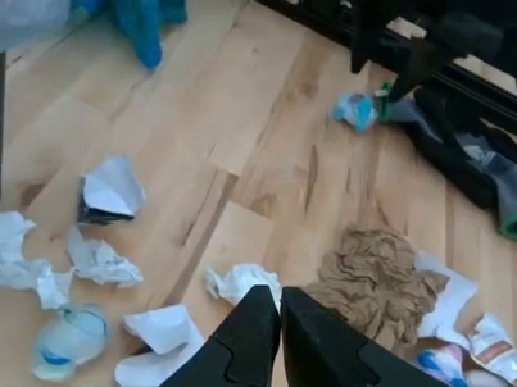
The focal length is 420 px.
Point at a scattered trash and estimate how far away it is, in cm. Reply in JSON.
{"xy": [71, 344], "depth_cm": 23.4}
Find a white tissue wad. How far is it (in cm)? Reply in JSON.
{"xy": [164, 327], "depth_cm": 26.6}
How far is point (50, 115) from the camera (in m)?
0.357
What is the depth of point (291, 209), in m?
0.390
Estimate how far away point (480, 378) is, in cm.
32.1
